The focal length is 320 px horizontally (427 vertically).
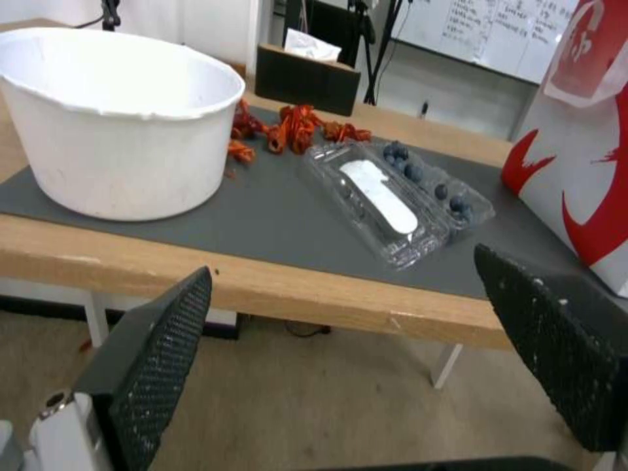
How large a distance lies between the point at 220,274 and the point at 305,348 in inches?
40.34

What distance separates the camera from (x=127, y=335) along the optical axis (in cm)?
8.3

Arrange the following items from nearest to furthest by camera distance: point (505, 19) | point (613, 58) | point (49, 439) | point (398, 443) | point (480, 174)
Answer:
point (49, 439) < point (613, 58) < point (480, 174) < point (398, 443) < point (505, 19)

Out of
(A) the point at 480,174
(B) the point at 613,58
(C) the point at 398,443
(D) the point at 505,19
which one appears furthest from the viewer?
(D) the point at 505,19

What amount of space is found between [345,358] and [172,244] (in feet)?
3.505

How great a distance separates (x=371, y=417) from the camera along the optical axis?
111.4 cm

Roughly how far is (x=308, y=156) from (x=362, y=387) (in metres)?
0.917

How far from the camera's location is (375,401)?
1.163 m

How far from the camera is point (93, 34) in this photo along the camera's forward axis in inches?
13.64

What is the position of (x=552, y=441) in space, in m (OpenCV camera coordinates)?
(0.925, 0.589, 1.208)

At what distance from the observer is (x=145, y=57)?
14.82 inches

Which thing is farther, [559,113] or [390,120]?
[390,120]

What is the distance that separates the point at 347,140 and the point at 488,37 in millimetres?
2496

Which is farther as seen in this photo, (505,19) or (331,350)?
(505,19)

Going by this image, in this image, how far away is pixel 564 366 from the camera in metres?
0.074

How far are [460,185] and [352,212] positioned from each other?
0.193 m

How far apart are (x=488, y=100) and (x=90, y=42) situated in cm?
306.8

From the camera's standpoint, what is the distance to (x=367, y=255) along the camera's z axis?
35.4cm

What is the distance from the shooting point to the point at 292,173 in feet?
1.503

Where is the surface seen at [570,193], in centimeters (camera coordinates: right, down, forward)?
(39.0, -5.0, 47.5)

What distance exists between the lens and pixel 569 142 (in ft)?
1.580

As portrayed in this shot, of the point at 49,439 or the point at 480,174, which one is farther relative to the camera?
the point at 480,174

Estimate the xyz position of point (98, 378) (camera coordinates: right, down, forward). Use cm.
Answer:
(-4.8, 2.4, 7.1)
